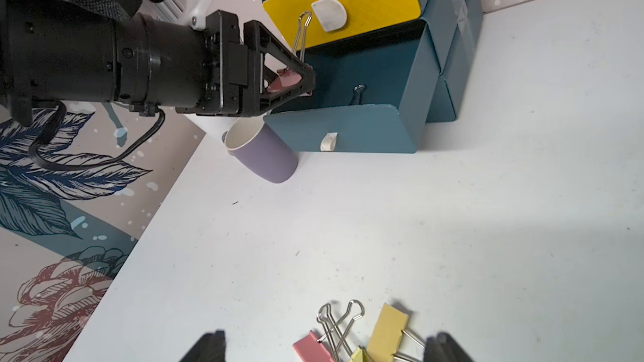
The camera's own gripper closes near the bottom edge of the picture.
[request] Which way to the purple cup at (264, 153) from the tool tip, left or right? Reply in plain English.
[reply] For the purple cup at (264, 153), it's left.
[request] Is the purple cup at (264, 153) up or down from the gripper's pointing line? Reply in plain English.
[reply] Move down.
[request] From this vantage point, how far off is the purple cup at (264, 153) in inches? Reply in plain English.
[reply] I'd say 19.0 inches.
